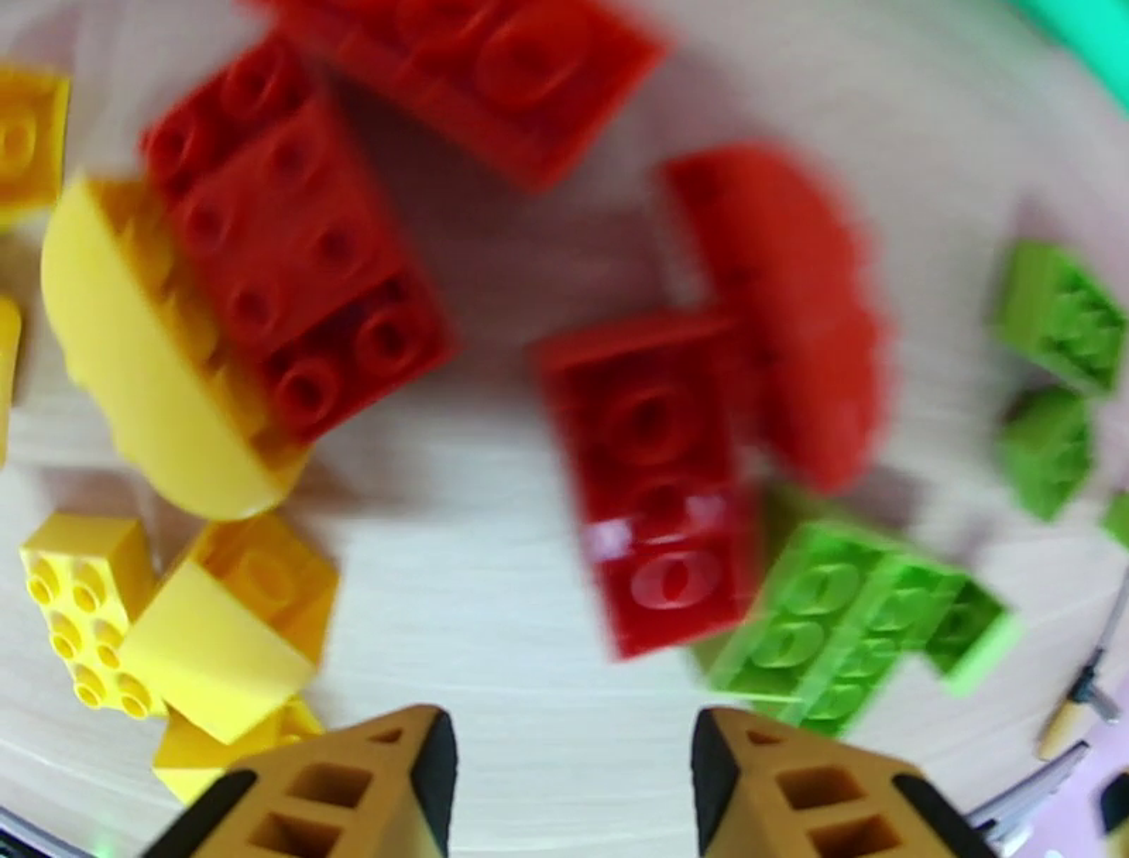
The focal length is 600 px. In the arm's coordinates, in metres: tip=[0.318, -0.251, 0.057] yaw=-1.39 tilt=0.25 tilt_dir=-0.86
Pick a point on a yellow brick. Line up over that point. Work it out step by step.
Yellow brick: pixel (92, 579)
Where the gripper would land: (535, 587)
Offset right in the image ≈ -0.100 m
Offset up in the image ≈ 0.017 m
Image right, in the arm's axes = (cos(yaw), sin(yaw)) = (cos(-1.39), sin(-1.39)) = (0.180, -0.984)
Image up, in the arm's axes = (-sin(yaw), cos(yaw)) = (0.984, 0.180)
Move = offset right · image right + offset up · image up = -0.100 · (0.180, -0.984) + 0.017 · (0.984, 0.180) = (-0.001, 0.101) m
Goal = tip + move = (0.318, -0.251) + (-0.001, 0.101) = (0.317, -0.150) m
Distance to move = √((-0.001)² + 0.101²) = 0.101 m
Lined up before the move (within 0.02 m)? 0.101 ≥ 0.02, so no
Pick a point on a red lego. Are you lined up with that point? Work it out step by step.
Red lego: pixel (637, 391)
Where the gripper would land: (535, 587)
Offset right in the image ≈ 0.013 m
Offset up in the image ≈ 0.051 m
Image right, in the arm's axes = (cos(yaw), sin(yaw)) = (cos(-1.39), sin(-1.39)) = (0.180, -0.984)
Image up, in the arm's axes = (-sin(yaw), cos(yaw)) = (0.984, 0.180)
Move = offset right · image right + offset up · image up = 0.013 · (0.180, -0.984) + 0.051 · (0.984, 0.180) = (0.053, -0.004) m
Goal = tip + move = (0.318, -0.251) + (0.053, -0.004) = (0.371, -0.255) m
Distance to move = √(0.053² + (-0.004)²) = 0.053 m
Lined up (within 0.02 m)? 0.053 ≥ 0.02, so no
